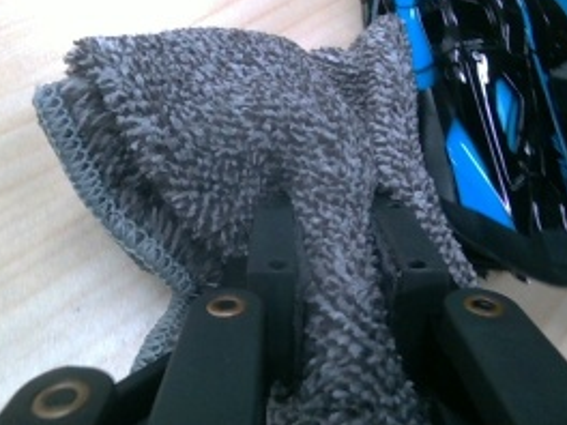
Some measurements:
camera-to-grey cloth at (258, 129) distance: 8.3 centimeters
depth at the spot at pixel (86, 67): 8.4 centimeters
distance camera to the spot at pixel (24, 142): 13.2 centimeters
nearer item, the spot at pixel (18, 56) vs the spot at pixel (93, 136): the spot at pixel (93, 136)
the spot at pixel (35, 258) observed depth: 11.9 centimeters
